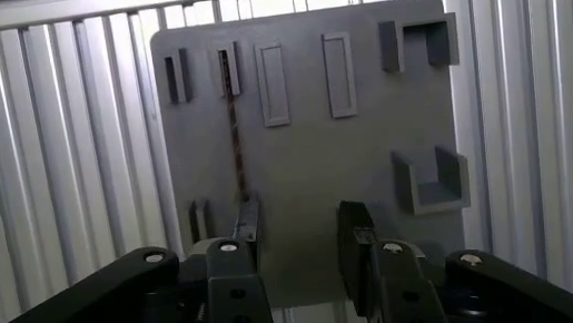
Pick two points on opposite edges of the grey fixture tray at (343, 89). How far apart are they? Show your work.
True size ≈ 21.3 cm
Edges: (300, 15), (337, 299)
Size in pixels = √((337 - 300)² + (299 - 15)²) = 286 px
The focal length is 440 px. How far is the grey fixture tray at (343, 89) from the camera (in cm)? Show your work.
Depth = focal length × true size / size in pixels = 440 × 21.3 / 286 = 32.8 cm
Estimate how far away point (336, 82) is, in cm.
30.4
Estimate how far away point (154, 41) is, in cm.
30.7
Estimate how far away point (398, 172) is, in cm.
30.8
